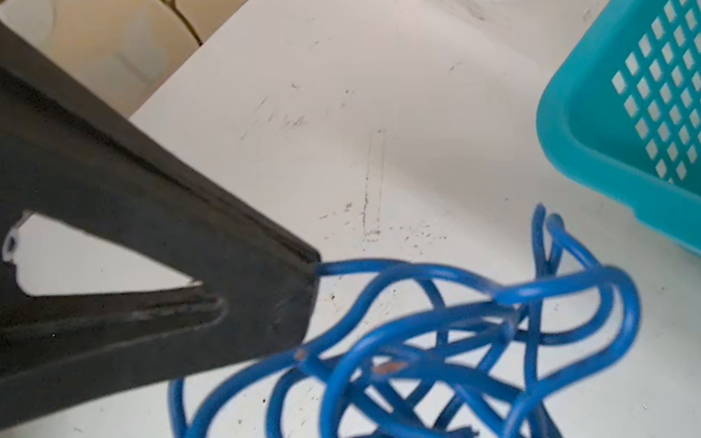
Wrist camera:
[request] From where the camera stands, is the spot at pixel (287, 17) or the spot at pixel (695, 235) closer?
[reply] the spot at pixel (695, 235)
